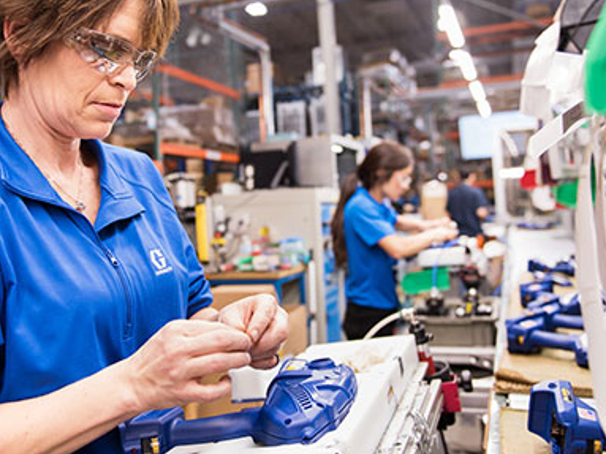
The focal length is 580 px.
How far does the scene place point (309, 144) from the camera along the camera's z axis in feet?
15.9

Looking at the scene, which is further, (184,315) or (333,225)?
(333,225)

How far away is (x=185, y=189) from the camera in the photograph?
3776mm

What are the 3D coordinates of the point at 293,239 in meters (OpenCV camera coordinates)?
(-0.08, 0.09, 4.44)

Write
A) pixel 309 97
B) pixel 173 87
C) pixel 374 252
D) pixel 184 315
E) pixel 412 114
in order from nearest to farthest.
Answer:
1. pixel 184 315
2. pixel 374 252
3. pixel 173 87
4. pixel 309 97
5. pixel 412 114

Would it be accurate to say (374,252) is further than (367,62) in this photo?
No

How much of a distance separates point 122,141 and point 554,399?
384 cm

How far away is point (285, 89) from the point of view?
621 cm

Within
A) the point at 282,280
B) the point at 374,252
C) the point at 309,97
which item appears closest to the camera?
the point at 374,252

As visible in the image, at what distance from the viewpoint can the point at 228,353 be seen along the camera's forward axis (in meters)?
0.77

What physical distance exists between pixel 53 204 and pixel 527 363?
4.23 feet

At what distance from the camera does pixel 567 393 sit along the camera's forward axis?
1.03 metres

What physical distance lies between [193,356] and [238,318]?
217 mm

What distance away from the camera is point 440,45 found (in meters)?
9.35

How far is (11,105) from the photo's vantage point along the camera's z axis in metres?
0.91

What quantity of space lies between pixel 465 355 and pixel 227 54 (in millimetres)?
4244

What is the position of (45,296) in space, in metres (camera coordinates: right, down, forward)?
(-0.36, 0.10, 0.78)

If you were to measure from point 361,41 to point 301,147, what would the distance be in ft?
25.9

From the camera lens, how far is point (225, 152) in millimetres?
5241

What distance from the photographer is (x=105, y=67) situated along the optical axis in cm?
87

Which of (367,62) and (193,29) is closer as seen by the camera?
(193,29)

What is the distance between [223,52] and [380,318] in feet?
12.1

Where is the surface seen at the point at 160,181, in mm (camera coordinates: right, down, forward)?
(-297, -96, 1185)
